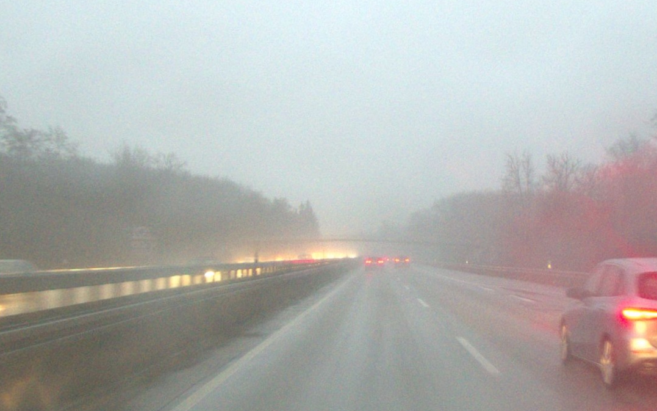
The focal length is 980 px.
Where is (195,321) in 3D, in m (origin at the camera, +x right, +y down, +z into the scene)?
(-2.27, 1.90, 17.01)

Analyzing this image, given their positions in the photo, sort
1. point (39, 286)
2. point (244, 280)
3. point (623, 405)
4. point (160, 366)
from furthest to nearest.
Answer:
point (244, 280) → point (160, 366) → point (39, 286) → point (623, 405)

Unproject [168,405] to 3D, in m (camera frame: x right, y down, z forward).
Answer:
(-1.64, 1.95, 10.14)

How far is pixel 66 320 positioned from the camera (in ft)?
42.5

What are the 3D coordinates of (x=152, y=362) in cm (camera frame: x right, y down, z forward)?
(-229, 196, 1303)

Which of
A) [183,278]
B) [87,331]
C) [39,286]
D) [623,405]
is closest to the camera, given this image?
[623,405]

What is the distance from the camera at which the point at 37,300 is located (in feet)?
39.4

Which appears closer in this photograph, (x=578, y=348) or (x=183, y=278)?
(x=578, y=348)

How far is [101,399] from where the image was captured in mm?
10359

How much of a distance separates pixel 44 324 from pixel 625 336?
22.3 ft

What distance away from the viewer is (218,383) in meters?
11.9

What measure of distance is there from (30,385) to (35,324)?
6.91 ft

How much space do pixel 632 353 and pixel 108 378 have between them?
5536 millimetres

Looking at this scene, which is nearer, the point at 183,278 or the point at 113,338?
the point at 113,338

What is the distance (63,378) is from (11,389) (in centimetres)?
53

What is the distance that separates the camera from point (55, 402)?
369 inches

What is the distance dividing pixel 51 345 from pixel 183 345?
427 cm

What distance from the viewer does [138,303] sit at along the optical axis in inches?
677

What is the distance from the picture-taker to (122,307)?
16067 millimetres

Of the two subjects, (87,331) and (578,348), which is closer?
(87,331)

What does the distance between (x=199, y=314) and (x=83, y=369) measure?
5.55 meters

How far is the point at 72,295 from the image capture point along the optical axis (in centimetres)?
1335

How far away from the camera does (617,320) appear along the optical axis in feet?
32.6
